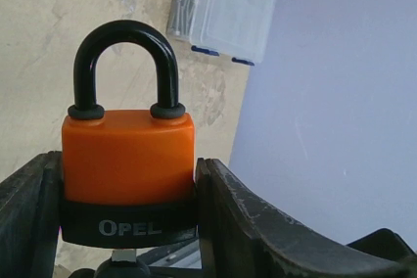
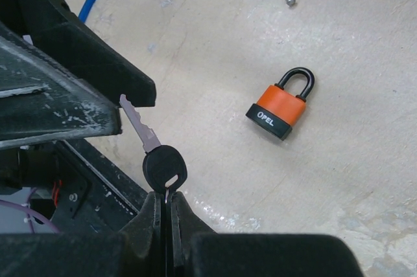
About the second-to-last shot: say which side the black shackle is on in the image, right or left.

left

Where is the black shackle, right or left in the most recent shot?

right

